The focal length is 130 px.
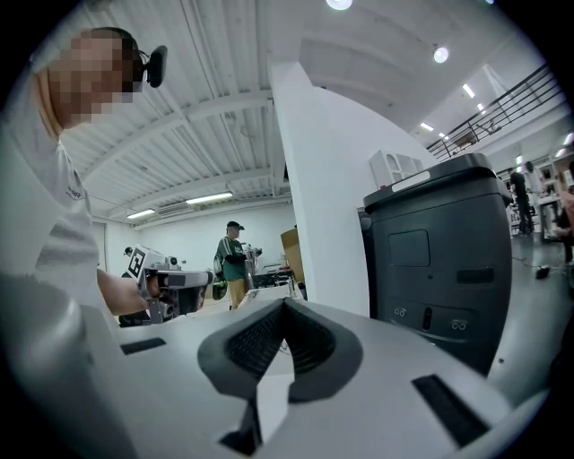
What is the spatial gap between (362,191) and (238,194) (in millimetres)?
2990

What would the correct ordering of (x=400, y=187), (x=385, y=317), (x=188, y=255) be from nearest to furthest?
(x=400, y=187) < (x=385, y=317) < (x=188, y=255)

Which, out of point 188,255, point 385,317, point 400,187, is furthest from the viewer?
point 188,255

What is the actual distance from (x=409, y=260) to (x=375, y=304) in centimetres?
29.9

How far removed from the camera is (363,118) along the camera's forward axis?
5.501 ft

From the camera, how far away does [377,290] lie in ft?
1.719

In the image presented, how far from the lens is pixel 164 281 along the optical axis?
0.190m

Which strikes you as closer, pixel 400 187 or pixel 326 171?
pixel 400 187

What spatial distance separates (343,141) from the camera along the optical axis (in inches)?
63.86

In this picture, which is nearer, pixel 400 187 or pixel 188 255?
pixel 400 187

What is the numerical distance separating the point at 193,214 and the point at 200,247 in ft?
3.165

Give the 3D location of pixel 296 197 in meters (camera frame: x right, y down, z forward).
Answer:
(0.045, -0.154, 0.609)

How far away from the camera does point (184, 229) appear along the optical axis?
11.256 ft

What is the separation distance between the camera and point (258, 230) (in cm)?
373.0

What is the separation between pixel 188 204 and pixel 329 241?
3930mm

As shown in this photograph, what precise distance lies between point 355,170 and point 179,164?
2942 millimetres

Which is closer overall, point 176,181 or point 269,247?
point 176,181

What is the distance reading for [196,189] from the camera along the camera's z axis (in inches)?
103.38

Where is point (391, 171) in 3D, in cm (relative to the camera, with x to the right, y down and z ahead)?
(132.9, -75.6, 138.3)

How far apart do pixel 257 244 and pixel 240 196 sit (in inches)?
55.26

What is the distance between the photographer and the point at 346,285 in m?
0.503

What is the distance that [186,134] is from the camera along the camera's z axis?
1.401 m

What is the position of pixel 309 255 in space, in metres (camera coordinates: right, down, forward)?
(0.089, 0.096, 0.512)
